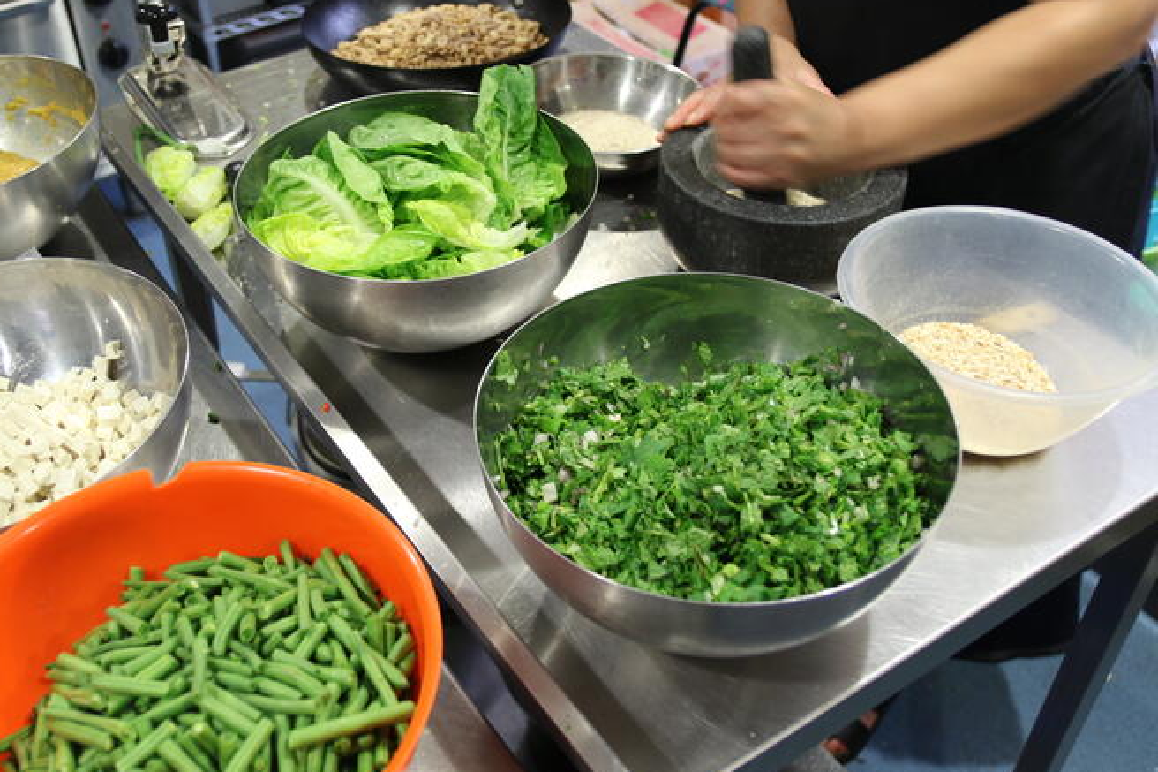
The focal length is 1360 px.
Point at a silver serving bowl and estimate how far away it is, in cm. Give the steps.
Position in the image: (659, 355)
Edge pixels: (482, 380), (948, 490)
Size in the image = sqrt((948 - 482)**2 + (490 - 380)**2) = 479 px
Physical size ~ 35.2 cm
Distance = focal length * physical size / size in the image = 1360 * 35.2 / 479 = 99.9 cm
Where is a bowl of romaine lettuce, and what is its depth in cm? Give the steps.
Position in the image: (415, 214)
Edge pixels: (235, 246), (595, 186)
Size in the image = sqrt((595 - 235)**2 + (246 - 186)**2) = 365 px
Physical size ~ 30.5 cm
Distance = focal length * physical size / size in the image = 1360 * 30.5 / 365 = 113.6 cm
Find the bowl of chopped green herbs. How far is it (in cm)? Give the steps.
Position in the image: (712, 458)
Edge pixels: (475, 433), (952, 483)
Size in the image = sqrt((952 - 475)**2 + (483 - 433)**2) = 480 px
Physical size ~ 32.6 cm
Distance = focal length * physical size / size in the image = 1360 * 32.6 / 480 = 92.4 cm
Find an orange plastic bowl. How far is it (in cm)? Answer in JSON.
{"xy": [73, 590], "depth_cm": 92.2}
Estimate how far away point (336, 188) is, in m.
1.147
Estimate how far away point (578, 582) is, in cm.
84.0
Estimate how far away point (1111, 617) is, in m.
1.151
